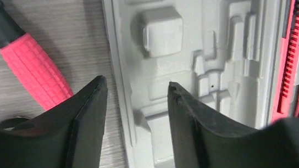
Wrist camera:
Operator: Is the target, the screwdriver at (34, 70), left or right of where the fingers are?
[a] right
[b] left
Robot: b
